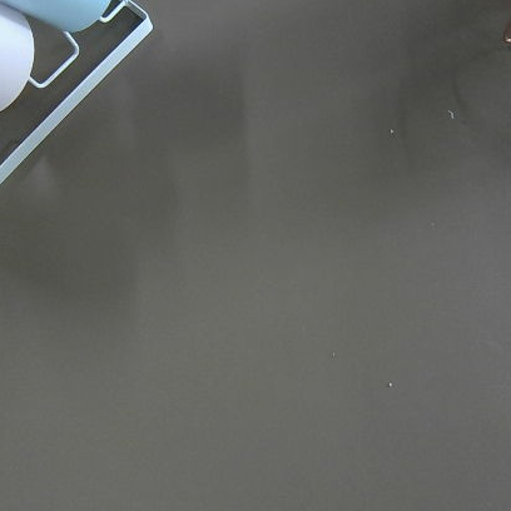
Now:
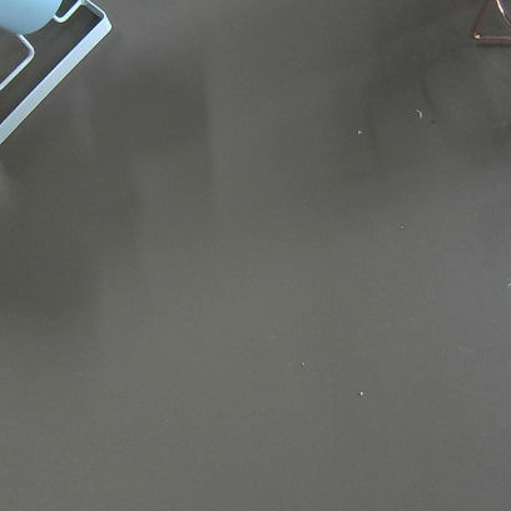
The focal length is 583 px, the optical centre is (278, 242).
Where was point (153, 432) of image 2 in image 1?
[186, 417]
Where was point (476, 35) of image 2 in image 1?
[508, 39]
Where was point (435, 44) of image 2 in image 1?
[467, 47]
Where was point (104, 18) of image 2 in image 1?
[146, 18]
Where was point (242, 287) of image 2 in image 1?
[275, 279]
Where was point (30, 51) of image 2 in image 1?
[76, 50]
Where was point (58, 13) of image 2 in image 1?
[103, 13]
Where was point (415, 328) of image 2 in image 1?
[443, 323]
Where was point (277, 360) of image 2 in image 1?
[308, 350]
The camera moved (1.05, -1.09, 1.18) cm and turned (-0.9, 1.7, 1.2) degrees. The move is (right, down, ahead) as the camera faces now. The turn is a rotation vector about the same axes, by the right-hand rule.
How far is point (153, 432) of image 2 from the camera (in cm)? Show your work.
Same point in image 1: (186, 417)
Lens distortion: small
Corrected for the turn = (186, 417) rotated by (0.9, -1.7, -1.2) degrees = (172, 410)
Disparity in y = 410 - 432 = -22 px
Pixels from centre = 410 - 242 = 168 px
Depth = (focal length × move down - pixels from centre × move ahead) / disparity = (583 × (-1.09) - 168 × 1.18) / (-22) = (-635.47 - 198.24) / (-22) = -833.71 / (-22) = 37.9 cm
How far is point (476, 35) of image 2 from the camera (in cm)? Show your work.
Same point in image 1: (508, 39)
Lens distortion: small
Corrected for the turn = (508, 39) rotated by (0.9, -1.7, -1.2) degrees = (485, 26)
Disparity in x = 485 - 476 = 9 px, too small to triangulate
Depth ≈ 43.7 cm
